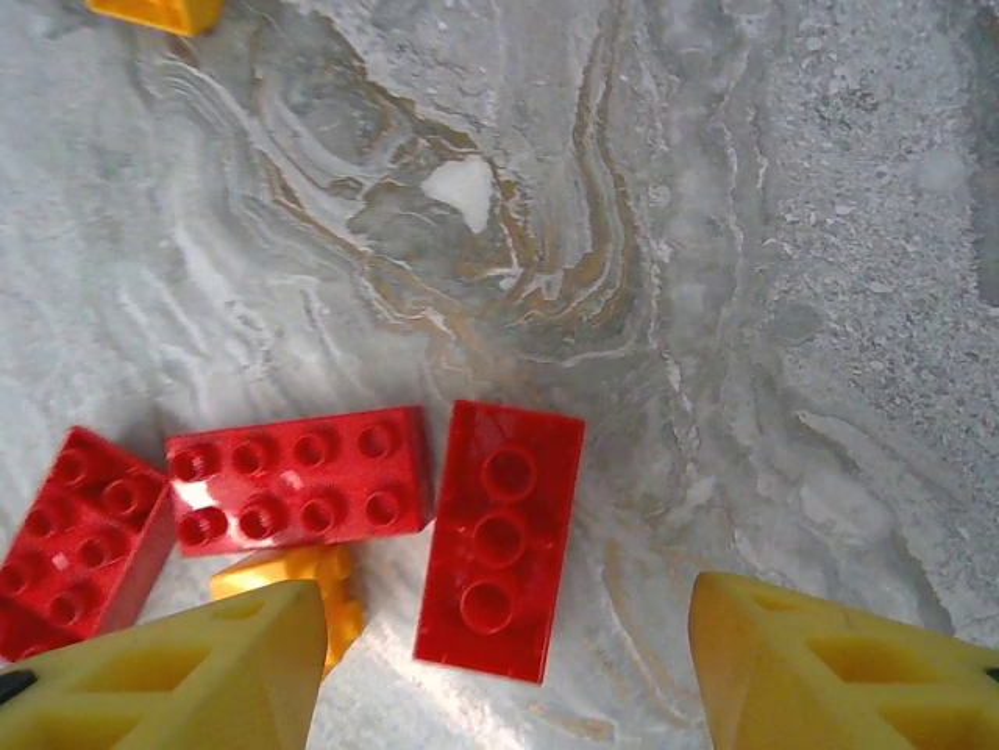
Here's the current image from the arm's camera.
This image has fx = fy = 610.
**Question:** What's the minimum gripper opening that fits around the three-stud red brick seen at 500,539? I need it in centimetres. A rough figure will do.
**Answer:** 3 centimetres

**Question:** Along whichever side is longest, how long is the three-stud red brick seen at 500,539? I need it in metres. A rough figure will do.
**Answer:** 0.06 metres

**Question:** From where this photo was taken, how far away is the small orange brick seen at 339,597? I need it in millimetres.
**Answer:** 159 millimetres

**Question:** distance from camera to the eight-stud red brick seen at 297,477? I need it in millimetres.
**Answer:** 152 millimetres

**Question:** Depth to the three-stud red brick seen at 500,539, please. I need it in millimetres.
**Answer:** 147 millimetres

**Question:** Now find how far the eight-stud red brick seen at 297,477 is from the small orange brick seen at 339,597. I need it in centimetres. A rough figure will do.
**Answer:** 3 centimetres

